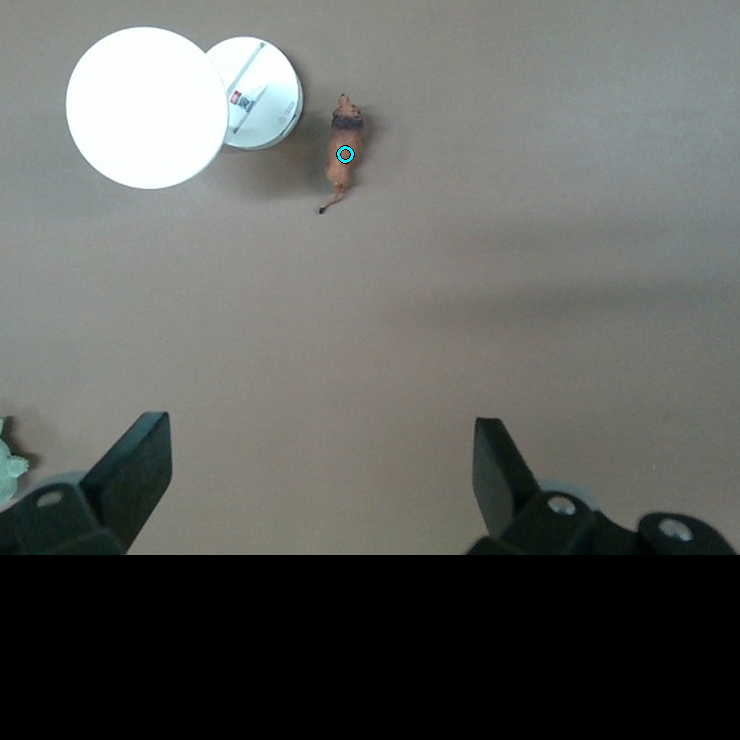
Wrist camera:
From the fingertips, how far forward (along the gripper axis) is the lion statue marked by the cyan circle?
393 mm
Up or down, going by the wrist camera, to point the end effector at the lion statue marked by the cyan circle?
up
